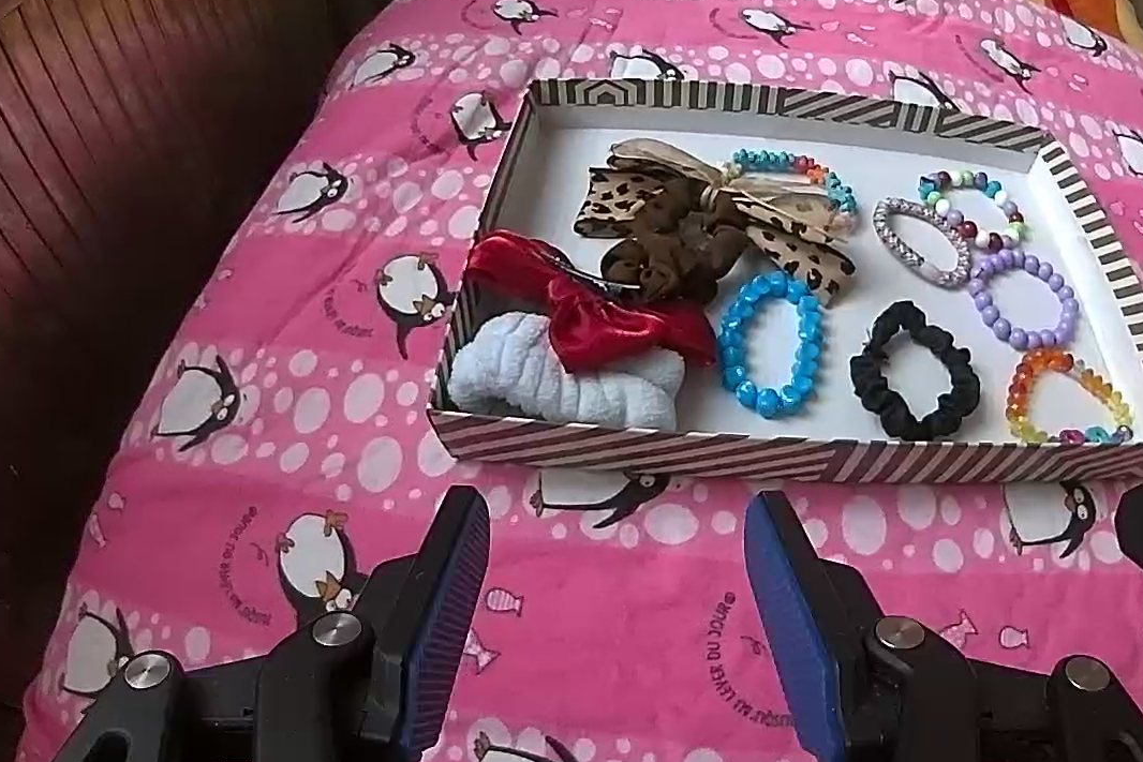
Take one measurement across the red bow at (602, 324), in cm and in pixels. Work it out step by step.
Real size ≈ 10.1 cm
Opposite edges: (466, 270), (702, 365)
Size in pixels = √((702 - 466)² + (365 - 270)²) = 254 px
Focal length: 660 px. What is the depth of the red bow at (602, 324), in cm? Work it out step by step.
Depth = focal length · real size / size in pixels = 660 · 10.1 / 254 = 26.2 cm
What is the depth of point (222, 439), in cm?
25.9
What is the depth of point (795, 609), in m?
0.09
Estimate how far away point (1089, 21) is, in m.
0.45
